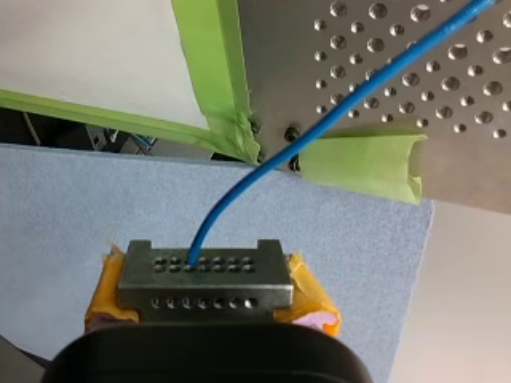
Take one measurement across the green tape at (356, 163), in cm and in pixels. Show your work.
Actual size ≈ 7.5 cm
Edges: (299, 159), (407, 168)
Size in pixels = √((407 - 299)² + (168 - 159)²) = 108 px
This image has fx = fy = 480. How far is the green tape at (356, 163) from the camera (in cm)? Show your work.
Depth = focal length × actual size / size in pixels = 480 × 7.5 / 108 = 33.3 cm
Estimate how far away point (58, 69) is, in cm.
40.8
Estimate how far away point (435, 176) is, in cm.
31.5
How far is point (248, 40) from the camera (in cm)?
29.5
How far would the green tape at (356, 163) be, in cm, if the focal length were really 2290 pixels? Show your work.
Depth = focal length × actual size / size in pixels = 2290 × 7.5 / 108 = 159.0 cm
